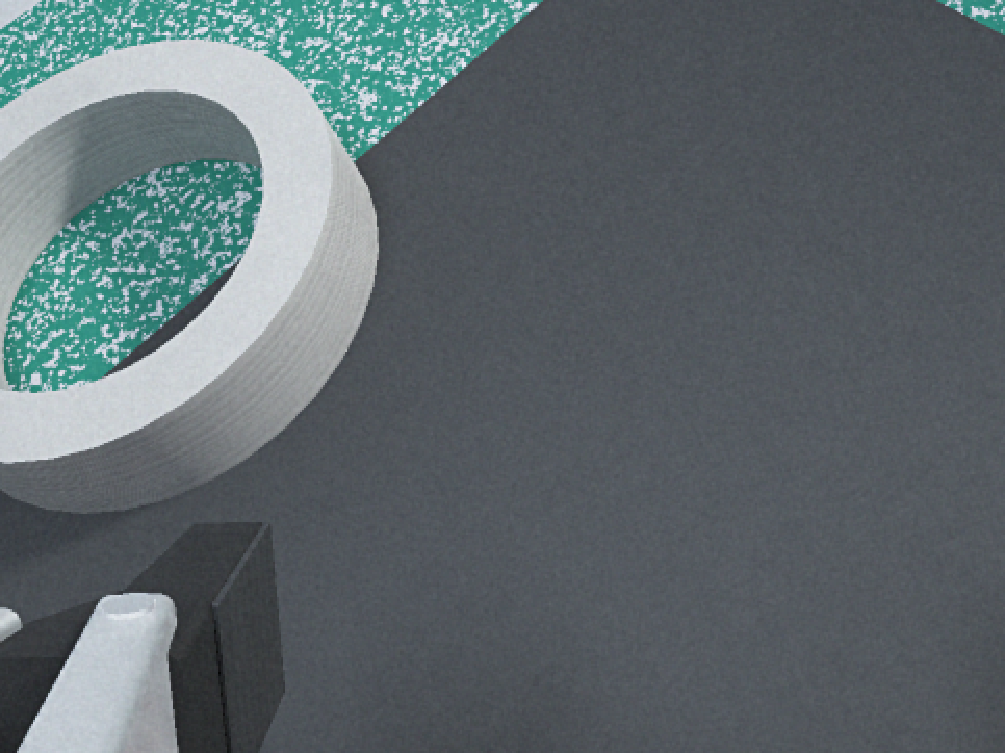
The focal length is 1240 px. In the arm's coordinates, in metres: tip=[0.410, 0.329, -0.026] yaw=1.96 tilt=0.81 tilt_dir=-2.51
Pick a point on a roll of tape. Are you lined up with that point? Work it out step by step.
Roll of tape: at (219, 356)
Where the gripper would land, going straight down: (740, 739)
Error right in the picture ≈ -0.088 m
Error up in the picture ≈ 0.074 m
Picture right, in the arm's axes = (cos(yaw), sin(yaw)) = (cos(1.96), sin(1.96)) = (-0.379, 0.925)
Picture up, in the arm's axes = (-sin(yaw), cos(yaw)) = (-0.925, -0.379)
Move = error right × picture right + error up × picture up = -0.088 × (-0.379, 0.925) + 0.074 × (-0.925, -0.379) = (-0.035, -0.109) m
Target = tip + move = (0.410, 0.329) + (-0.035, -0.109) = (0.375, 0.220) m
Length of the move = √((-0.035)² + (-0.109)²) = 0.114 m
Lined up (within 0.02 m)? 0.114 ≥ 0.02, so no
